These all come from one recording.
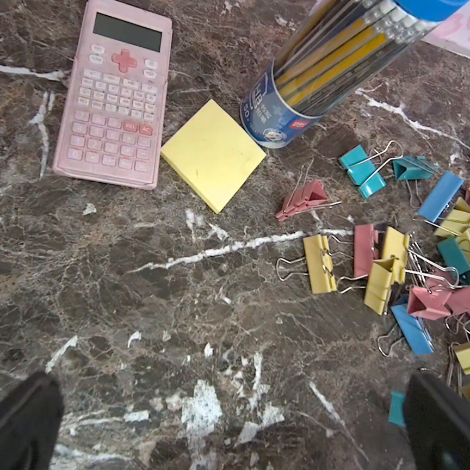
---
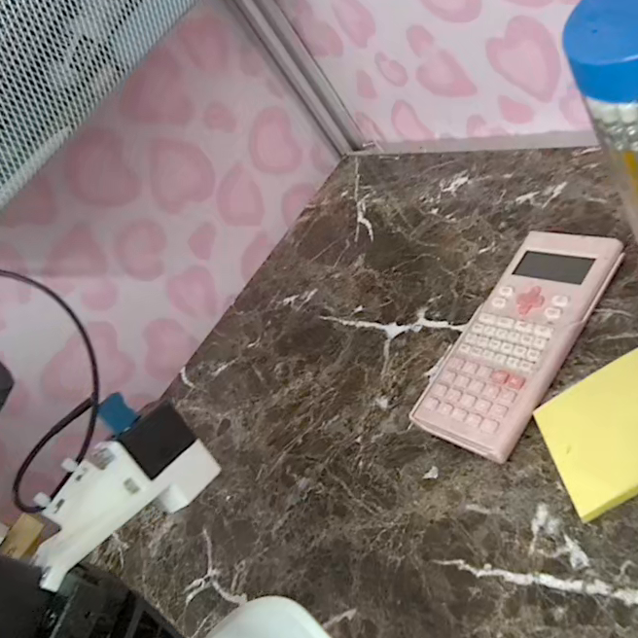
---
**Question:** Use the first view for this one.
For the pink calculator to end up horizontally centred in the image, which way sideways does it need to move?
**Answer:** right

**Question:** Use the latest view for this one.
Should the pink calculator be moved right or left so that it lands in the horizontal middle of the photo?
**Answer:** left

